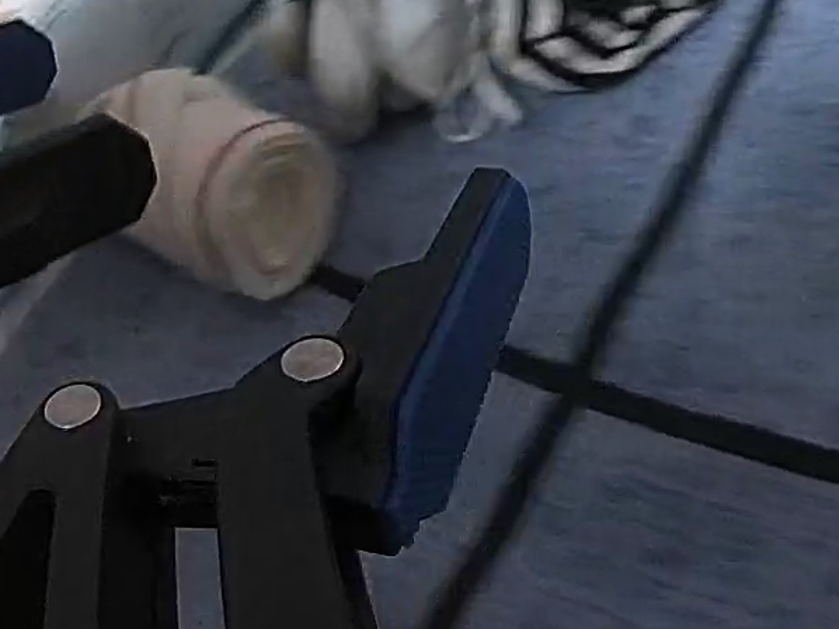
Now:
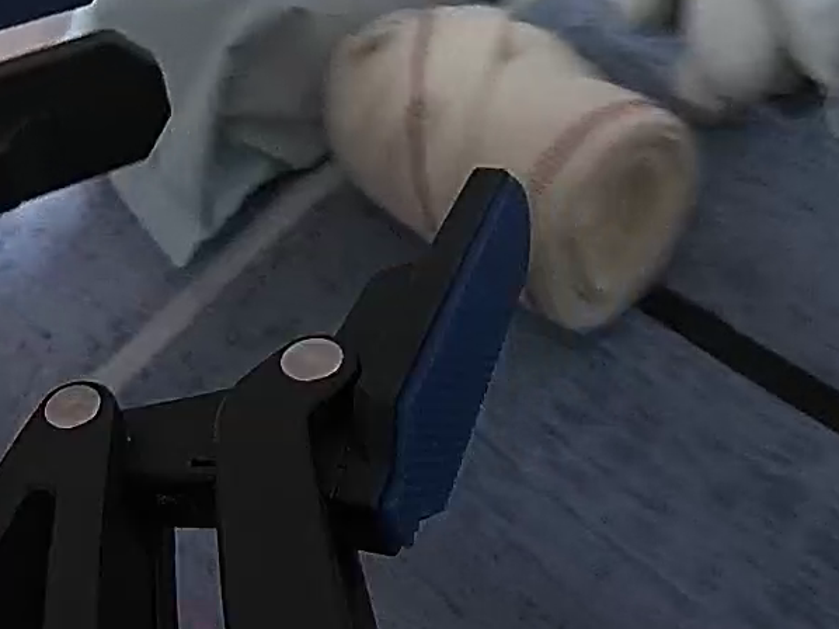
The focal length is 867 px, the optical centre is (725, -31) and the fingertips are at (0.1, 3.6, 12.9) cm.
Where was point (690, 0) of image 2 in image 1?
[311, 44]
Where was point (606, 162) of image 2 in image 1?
[251, 166]
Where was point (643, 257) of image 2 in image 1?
[306, 240]
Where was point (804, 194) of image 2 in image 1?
[421, 181]
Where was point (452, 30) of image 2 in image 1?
[151, 87]
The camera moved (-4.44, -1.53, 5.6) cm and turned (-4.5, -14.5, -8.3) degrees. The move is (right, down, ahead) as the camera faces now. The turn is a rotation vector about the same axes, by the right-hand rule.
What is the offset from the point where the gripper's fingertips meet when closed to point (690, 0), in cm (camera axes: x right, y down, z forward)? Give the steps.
Same point in image 1: (311, 44)
Lens distortion: too large to triangulate
Depth ≈ 16.6 cm
Right of the camera = (x − centre x) × depth / focal length = (690 − 725) × 16.6 / 867 = -0.7 cm
Down from the camera = (y − centre y) × depth / focal length = (0 − (-31)) × 16.6 / 867 = 0.6 cm
From the fingertips = (right, down, depth) − fingertips = (-0.7, 0.6, 16.6) − (0.1, 3.6, 12.9) = (-0.8, -3.0, 3.7) cm
Would closing now pinch that exact spot? no
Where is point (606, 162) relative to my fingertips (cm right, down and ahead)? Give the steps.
Same point in image 1: (251, 166)
Lens distortion: too large to triangulate
Depth ≈ 13.8 cm
Right of the camera = (x − centre x) × depth / focal length = (606 − 725) × 13.8 / 867 = -1.9 cm
Down from the camera = (y − centre y) × depth / focal length = (162 − (-31)) × 13.8 / 867 = 3.1 cm
From the fingertips = (right, down, depth) − fingertips = (-1.9, 3.1, 13.8) − (0.1, 3.6, 12.9) = (-2.0, -0.5, 0.9) cm
Would closing now pinch that exact spot? maybe
